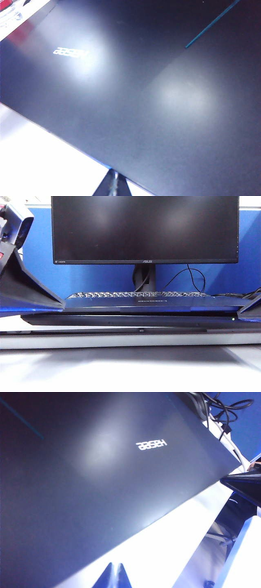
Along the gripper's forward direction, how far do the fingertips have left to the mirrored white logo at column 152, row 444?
14.0cm.
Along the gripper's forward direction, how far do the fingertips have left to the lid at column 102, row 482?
5.9cm.
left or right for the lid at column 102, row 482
Left, no doubt.
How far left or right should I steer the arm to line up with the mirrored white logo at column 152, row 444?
For the mirrored white logo at column 152, row 444: 2.8cm to the right.
